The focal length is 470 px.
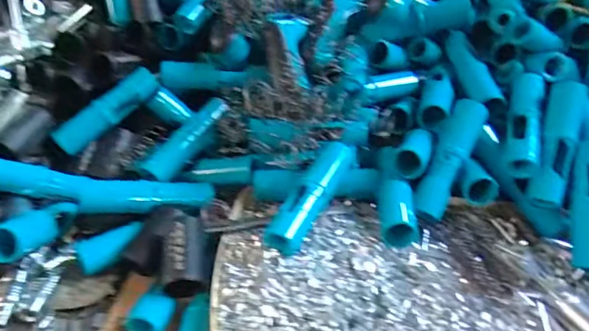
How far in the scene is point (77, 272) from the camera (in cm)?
42.7

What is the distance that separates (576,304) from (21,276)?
18.09 inches

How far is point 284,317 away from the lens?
32.9 centimetres

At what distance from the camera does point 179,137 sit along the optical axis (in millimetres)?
500

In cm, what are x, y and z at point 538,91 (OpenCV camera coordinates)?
(24.7, -7.5, 47.6)

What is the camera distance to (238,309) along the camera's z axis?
34.2 cm

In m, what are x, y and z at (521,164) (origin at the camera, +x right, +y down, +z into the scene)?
(0.211, -0.001, 0.436)

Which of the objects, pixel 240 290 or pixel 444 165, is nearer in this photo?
pixel 240 290

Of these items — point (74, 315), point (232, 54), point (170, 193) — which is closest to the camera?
point (74, 315)

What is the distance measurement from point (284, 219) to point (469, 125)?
0.680 ft

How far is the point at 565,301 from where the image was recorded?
368 millimetres

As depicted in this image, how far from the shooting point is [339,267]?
1.218 ft

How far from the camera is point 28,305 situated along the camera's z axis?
0.386 m

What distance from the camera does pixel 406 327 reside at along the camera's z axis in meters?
0.340

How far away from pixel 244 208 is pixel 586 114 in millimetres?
339

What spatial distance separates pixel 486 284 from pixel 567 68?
26.4 centimetres

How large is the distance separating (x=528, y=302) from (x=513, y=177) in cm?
11.9

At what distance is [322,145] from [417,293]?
15.6cm

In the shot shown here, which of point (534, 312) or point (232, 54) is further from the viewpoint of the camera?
point (232, 54)

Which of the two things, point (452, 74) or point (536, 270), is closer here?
point (536, 270)

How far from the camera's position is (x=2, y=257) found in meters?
0.378

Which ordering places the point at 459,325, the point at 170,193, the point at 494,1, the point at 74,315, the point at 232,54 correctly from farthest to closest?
the point at 494,1, the point at 232,54, the point at 170,193, the point at 74,315, the point at 459,325

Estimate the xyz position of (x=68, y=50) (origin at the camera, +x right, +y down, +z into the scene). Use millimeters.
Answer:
(-256, -130, 532)
